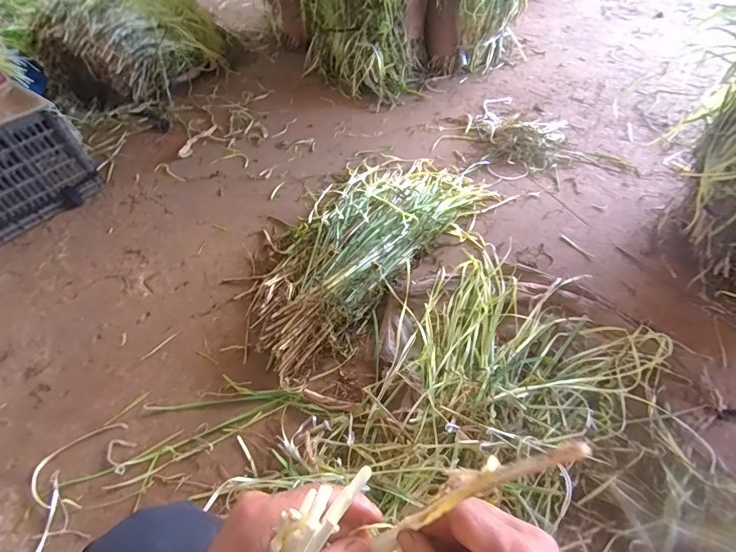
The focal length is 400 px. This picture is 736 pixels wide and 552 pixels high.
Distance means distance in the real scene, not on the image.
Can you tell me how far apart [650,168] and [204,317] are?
139.8 cm

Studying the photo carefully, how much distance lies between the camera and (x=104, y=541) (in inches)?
11.69

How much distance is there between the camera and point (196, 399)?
2.847ft

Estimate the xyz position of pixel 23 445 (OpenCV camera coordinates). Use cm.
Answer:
(-71.2, 35.1, 82.2)

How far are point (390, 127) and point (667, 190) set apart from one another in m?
0.936

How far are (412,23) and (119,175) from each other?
130.6cm

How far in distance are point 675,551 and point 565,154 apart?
1092mm

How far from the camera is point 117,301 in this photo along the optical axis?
3.486 feet

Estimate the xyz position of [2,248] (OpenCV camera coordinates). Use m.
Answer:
(-1.130, -0.086, 1.230)

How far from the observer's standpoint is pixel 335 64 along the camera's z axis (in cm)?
174.5

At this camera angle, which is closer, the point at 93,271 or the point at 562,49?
the point at 93,271

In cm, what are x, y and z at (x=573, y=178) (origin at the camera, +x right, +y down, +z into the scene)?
(63.9, -30.3, 123.8)

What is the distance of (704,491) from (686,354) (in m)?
0.250

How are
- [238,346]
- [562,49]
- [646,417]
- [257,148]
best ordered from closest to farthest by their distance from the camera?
[646,417] < [238,346] < [257,148] < [562,49]

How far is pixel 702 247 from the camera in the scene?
931mm

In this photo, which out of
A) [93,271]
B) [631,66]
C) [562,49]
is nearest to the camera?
[93,271]

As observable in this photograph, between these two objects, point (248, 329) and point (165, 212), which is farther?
point (165, 212)

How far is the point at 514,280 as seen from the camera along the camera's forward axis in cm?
93.9

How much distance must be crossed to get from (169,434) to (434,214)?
32.69 inches

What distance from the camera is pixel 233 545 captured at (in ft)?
0.687

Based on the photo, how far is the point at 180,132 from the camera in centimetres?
163.9

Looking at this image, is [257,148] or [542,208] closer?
[542,208]

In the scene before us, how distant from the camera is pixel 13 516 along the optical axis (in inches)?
29.35
